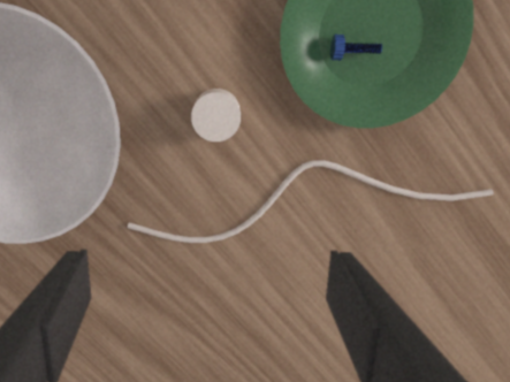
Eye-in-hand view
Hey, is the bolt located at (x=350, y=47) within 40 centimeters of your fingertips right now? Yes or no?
Yes.
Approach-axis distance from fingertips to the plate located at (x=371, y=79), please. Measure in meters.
0.268 meters.
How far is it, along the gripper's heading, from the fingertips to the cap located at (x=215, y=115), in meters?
0.251 meters.
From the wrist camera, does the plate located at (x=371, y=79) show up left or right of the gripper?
Right.
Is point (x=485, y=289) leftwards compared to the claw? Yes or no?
No.
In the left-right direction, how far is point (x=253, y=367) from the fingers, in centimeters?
4.8 centimeters right.
